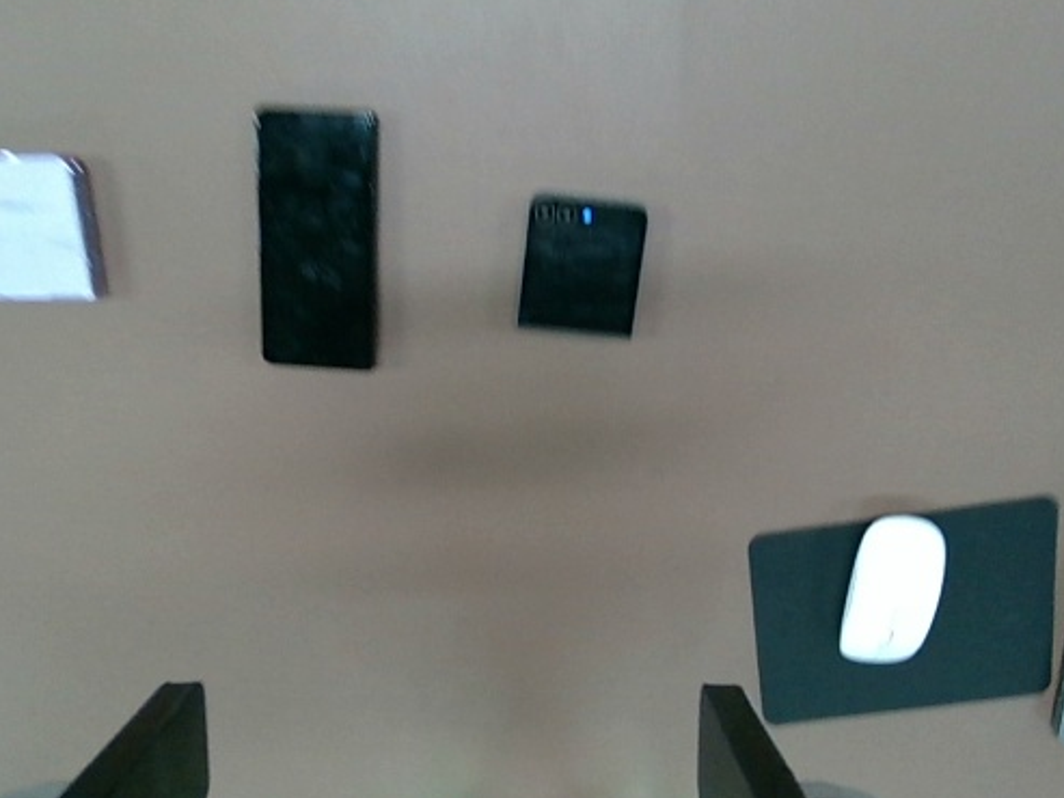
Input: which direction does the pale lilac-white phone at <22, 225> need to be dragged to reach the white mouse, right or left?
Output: right
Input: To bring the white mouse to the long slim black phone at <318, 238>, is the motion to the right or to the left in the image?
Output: left
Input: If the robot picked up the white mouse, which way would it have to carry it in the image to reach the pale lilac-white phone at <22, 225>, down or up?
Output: up
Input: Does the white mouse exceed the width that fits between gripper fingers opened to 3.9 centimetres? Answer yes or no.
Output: yes
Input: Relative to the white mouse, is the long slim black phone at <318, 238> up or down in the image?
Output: up
